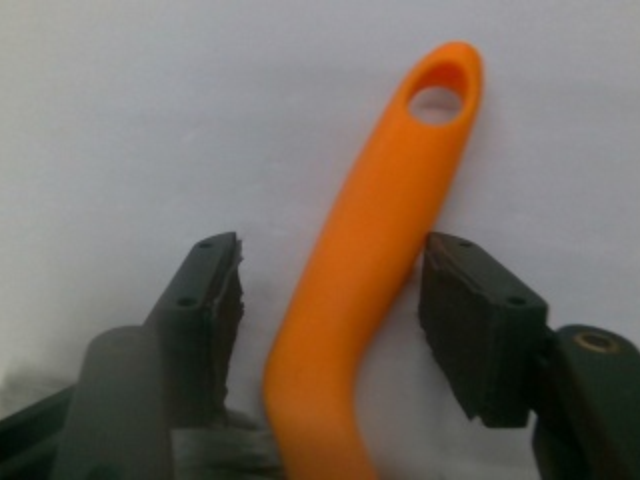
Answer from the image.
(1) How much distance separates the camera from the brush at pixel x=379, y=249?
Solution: Close to 3.5 in.
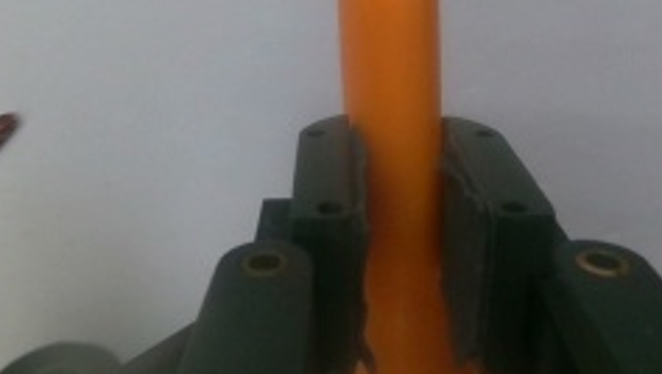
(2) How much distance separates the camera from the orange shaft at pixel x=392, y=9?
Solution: Close to 3.5 in.
